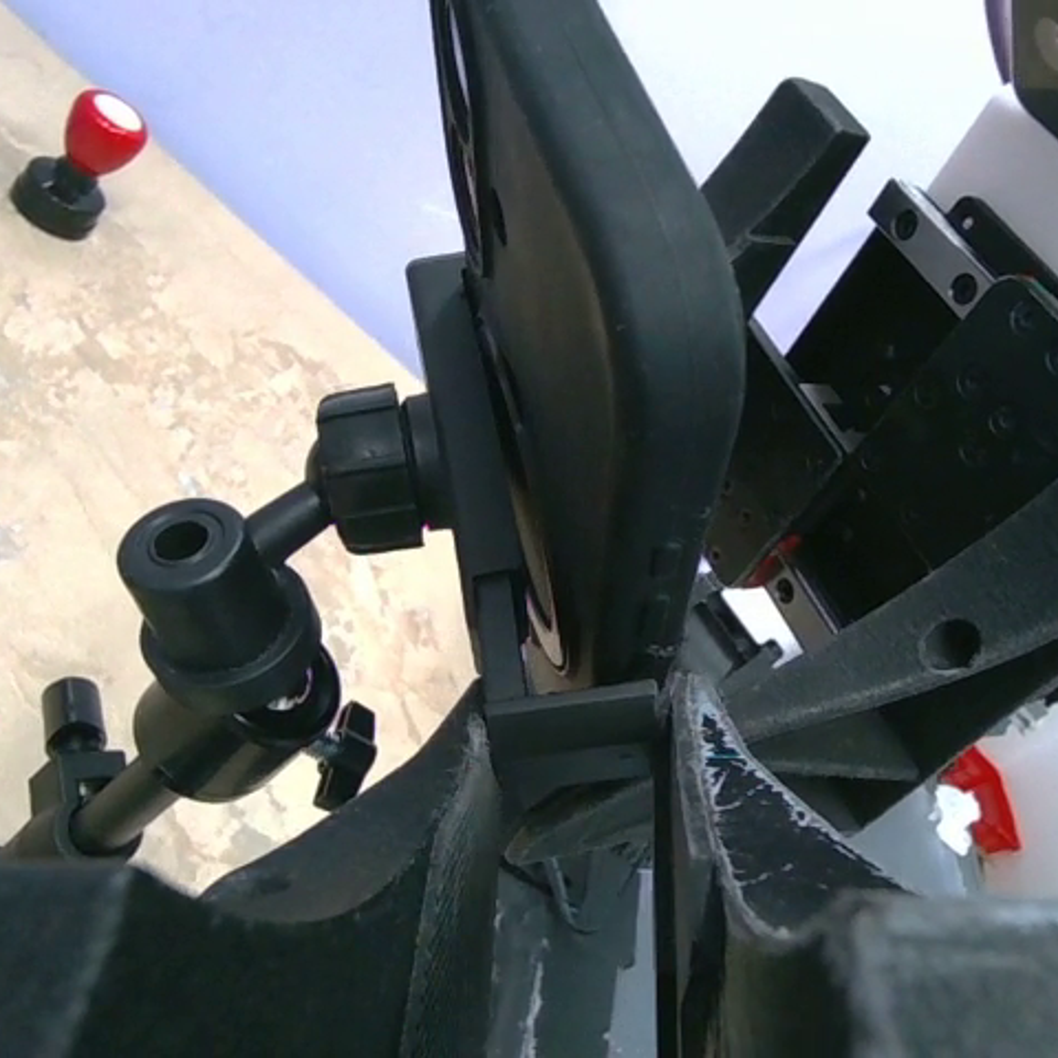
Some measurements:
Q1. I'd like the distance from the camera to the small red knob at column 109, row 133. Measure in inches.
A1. roughly 18.9 in

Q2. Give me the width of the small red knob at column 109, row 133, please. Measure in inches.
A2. roughly 1.7 in

